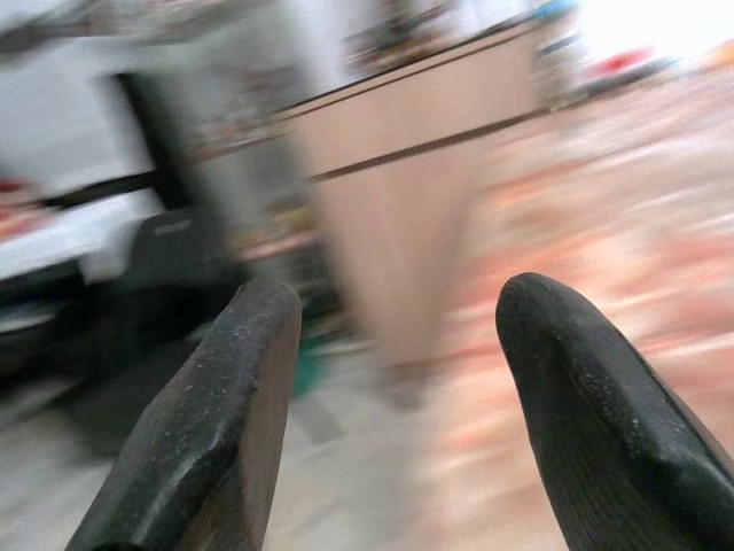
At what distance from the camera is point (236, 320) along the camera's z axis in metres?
0.076

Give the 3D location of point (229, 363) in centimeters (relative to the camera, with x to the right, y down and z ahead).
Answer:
(-2.0, 1.3, 6.6)

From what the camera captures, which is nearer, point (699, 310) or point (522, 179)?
point (699, 310)

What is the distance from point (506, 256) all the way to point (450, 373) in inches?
6.38

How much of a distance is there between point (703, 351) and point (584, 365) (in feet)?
0.700

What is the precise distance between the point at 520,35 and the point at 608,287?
0.768m

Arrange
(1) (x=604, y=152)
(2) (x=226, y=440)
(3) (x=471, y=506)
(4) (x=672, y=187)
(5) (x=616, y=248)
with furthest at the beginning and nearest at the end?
(1) (x=604, y=152)
(4) (x=672, y=187)
(5) (x=616, y=248)
(3) (x=471, y=506)
(2) (x=226, y=440)

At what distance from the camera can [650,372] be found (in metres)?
0.064

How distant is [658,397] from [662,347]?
21.9cm

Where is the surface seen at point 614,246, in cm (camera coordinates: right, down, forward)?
(19.0, -2.2, 35.6)

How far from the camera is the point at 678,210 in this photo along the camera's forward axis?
1.227 ft

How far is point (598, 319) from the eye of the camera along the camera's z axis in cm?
7.5

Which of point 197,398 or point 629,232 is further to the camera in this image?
point 629,232

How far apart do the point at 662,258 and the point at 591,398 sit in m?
0.308

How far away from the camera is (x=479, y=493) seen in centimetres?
19.7

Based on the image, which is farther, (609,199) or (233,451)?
(609,199)

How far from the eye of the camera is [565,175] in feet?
1.784

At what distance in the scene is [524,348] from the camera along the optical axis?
0.090m

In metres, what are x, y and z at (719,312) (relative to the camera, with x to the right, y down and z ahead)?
(0.194, 0.021, 0.252)

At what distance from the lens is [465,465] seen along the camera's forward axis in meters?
0.212

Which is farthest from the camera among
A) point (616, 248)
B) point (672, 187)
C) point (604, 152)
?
point (604, 152)

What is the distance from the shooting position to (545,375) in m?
0.080
